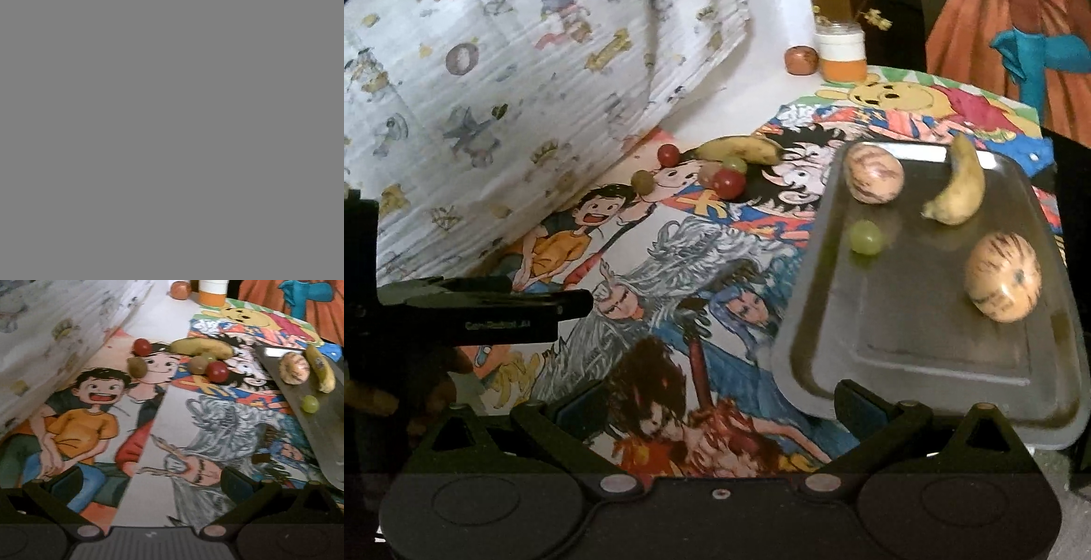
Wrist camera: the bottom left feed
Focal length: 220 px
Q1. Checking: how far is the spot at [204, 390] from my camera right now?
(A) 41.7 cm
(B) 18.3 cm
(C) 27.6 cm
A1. (C)

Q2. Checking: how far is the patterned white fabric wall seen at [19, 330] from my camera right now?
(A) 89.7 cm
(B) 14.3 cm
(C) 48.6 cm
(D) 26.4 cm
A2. (B)

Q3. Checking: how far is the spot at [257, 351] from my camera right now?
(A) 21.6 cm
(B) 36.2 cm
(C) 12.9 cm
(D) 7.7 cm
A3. (B)

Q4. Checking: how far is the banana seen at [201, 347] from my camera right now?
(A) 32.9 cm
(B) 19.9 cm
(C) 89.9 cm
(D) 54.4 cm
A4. (A)

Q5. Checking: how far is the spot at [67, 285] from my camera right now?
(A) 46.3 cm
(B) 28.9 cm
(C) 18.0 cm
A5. (C)

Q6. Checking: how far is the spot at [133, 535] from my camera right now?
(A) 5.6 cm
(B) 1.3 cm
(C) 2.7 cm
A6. (A)

